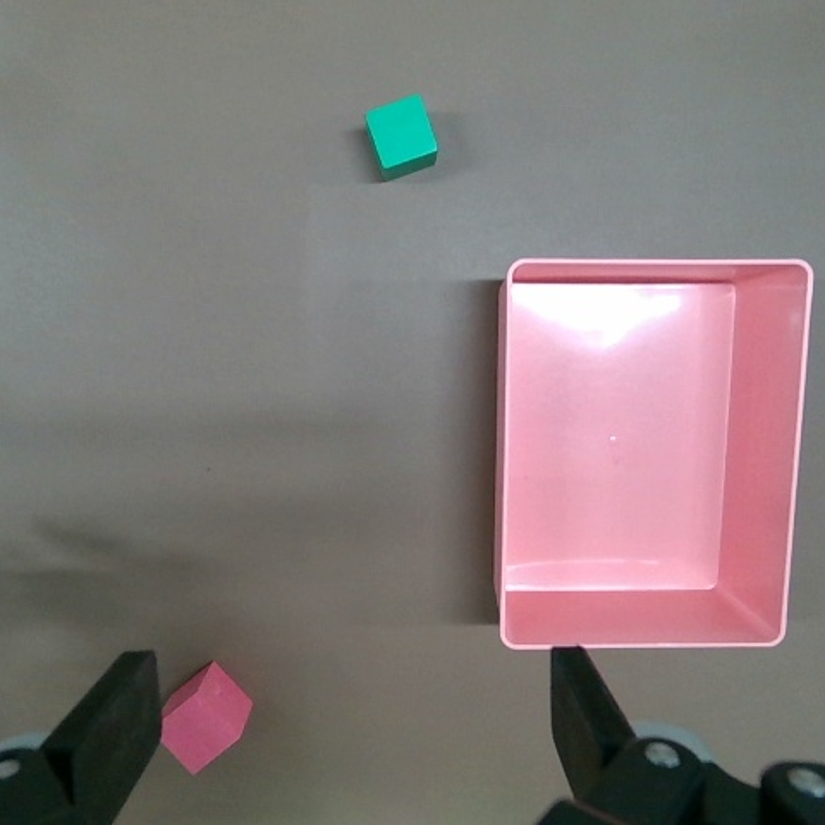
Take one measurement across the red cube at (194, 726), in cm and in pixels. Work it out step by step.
Real size ~ 8.3 cm
Opposite edges: (170, 750), (239, 685)
Apparent size = sqrt((239 - 170)**2 + (750 - 685)**2) = 95 px
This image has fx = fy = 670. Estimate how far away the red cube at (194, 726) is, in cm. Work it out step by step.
Distance = focal length * real size / apparent size = 670 * 8.3 / 95 = 58.5 cm
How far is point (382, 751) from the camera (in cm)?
67.2
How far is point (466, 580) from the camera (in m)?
0.649
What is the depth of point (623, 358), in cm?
62.0
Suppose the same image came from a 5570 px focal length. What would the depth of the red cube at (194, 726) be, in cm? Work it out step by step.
Distance = focal length * real size / apparent size = 5570 * 8.3 / 95 = 486.6 cm
